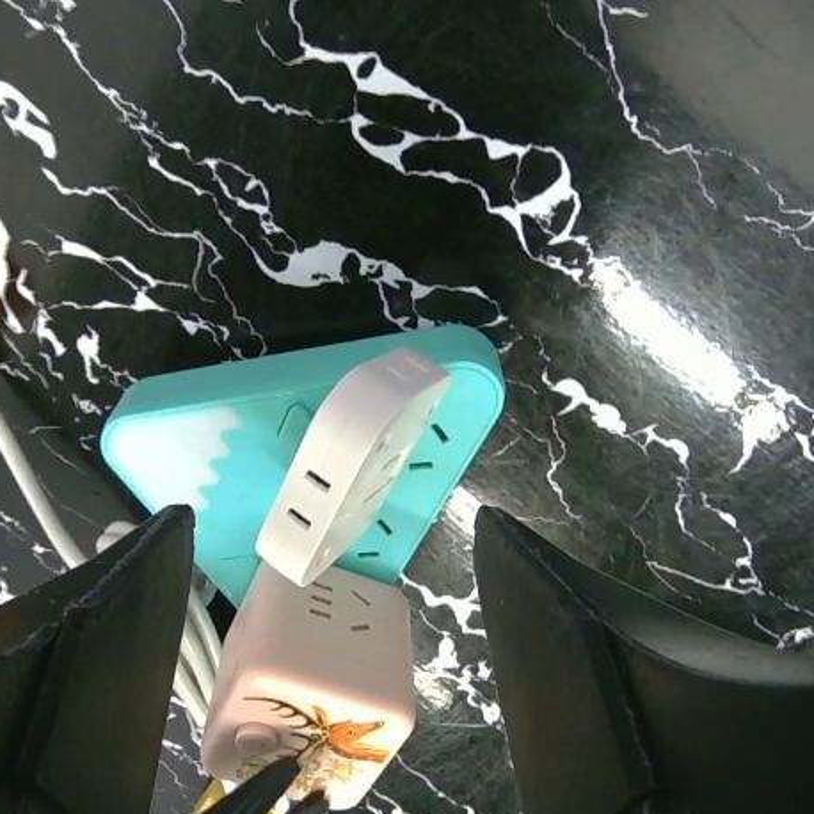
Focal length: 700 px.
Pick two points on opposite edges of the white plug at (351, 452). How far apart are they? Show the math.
Physical span ≈ 7.0 cm
Opposite edges: (283, 571), (412, 348)
Span in pixels = sqrt((412 - 283)^2 + (571 - 348)^2) = 258 px
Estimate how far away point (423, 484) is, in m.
0.234
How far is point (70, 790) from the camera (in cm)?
8.3
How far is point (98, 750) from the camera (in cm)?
9.3
